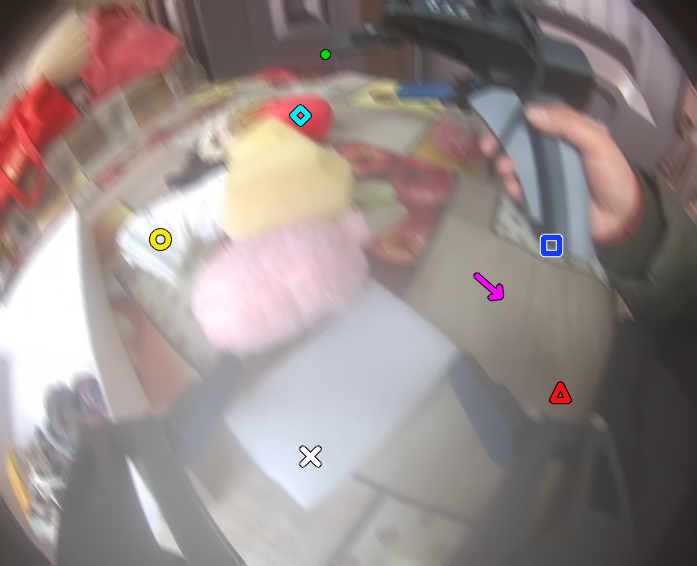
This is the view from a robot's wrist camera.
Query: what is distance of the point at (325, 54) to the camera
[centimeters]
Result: 55.4 cm.
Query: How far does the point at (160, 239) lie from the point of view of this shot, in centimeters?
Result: 12.5 cm.
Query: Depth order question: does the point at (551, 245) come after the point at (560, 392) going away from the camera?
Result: Yes.
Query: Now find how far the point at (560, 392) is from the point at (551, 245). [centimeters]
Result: 9.0 cm.
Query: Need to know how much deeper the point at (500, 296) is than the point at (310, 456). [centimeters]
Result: 4.4 cm.
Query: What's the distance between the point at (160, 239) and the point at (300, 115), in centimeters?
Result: 13.7 cm.
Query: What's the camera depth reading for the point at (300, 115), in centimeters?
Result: 17.7 cm.
